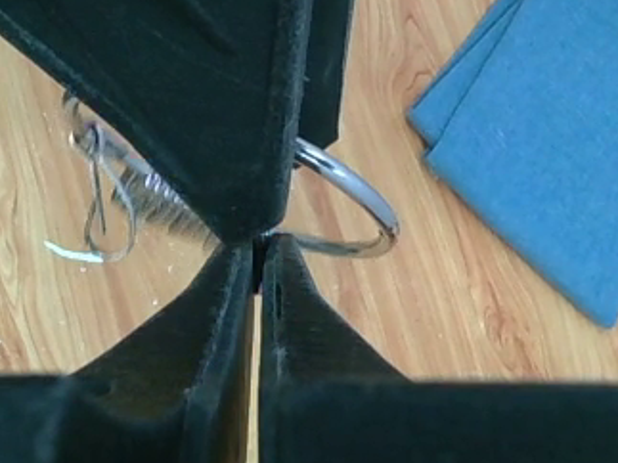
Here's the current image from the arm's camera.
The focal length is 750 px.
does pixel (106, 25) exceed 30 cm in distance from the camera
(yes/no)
No
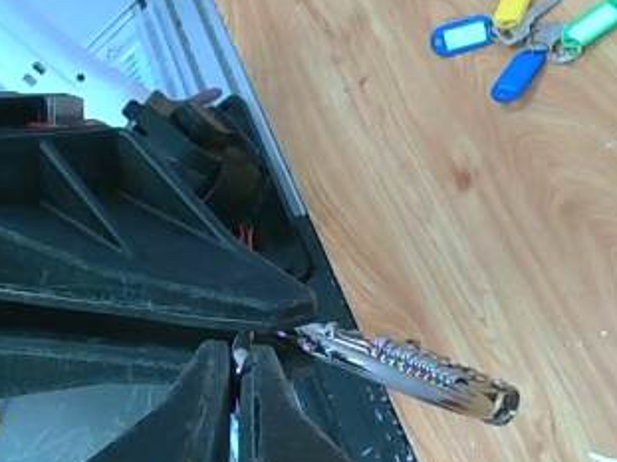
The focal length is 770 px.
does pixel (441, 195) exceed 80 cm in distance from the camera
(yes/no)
No
